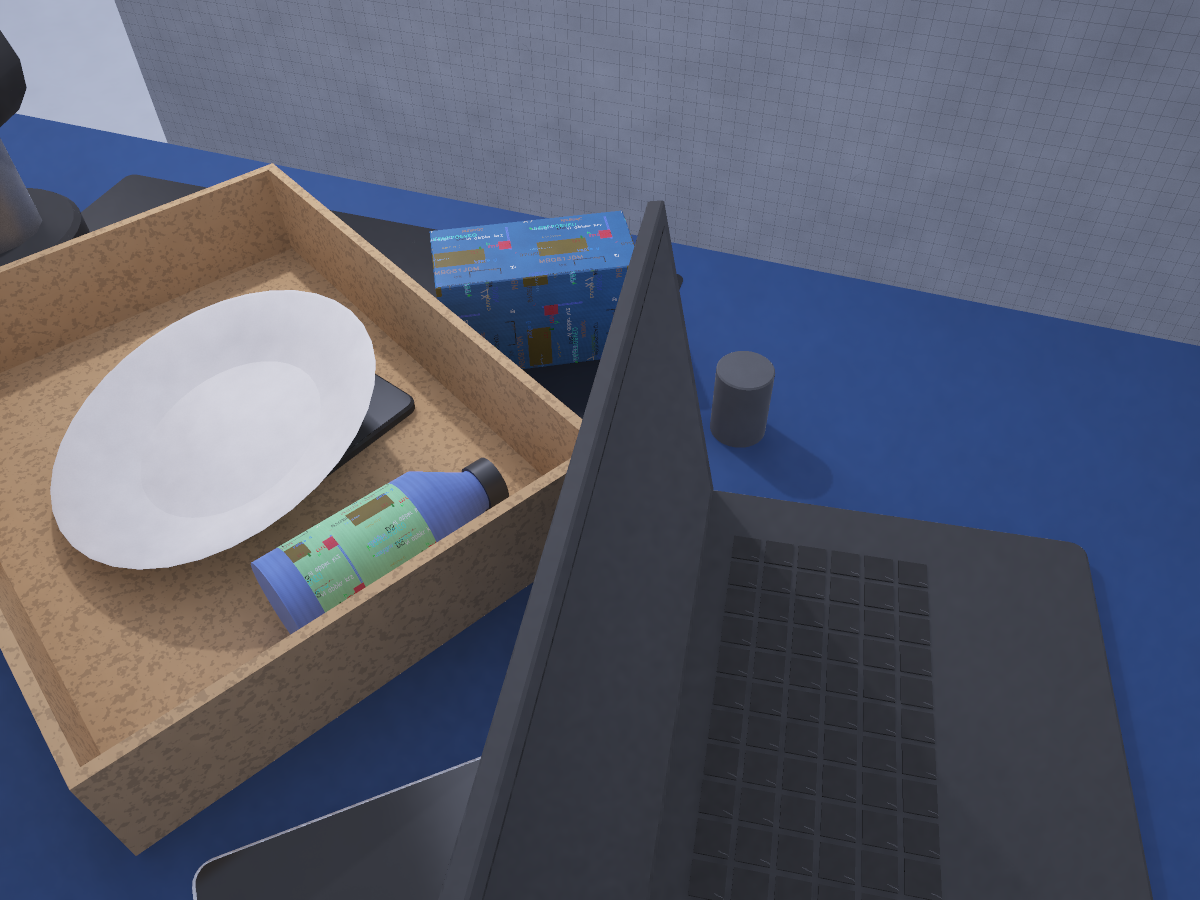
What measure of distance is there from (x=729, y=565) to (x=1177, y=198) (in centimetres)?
66.4

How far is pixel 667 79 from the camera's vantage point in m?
0.98

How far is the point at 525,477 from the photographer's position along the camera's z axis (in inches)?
23.64

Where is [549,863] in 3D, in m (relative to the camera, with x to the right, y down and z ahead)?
(-0.015, 0.126, 0.286)

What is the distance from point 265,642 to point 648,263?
0.30m

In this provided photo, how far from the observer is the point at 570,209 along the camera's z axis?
3.737ft

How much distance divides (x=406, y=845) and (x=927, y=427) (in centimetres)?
41.9

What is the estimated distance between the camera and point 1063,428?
63.2 cm

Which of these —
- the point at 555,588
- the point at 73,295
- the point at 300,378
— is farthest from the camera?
the point at 73,295

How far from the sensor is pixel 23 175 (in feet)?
2.83

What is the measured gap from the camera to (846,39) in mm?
892

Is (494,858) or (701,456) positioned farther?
(701,456)

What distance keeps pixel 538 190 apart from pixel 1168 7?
2.152ft

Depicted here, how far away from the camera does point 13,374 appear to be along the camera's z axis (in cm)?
67.1

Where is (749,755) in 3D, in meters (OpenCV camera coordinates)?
(0.074, 0.151, 0.462)

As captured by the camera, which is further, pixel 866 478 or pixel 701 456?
pixel 866 478

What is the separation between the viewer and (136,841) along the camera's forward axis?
0.44 m

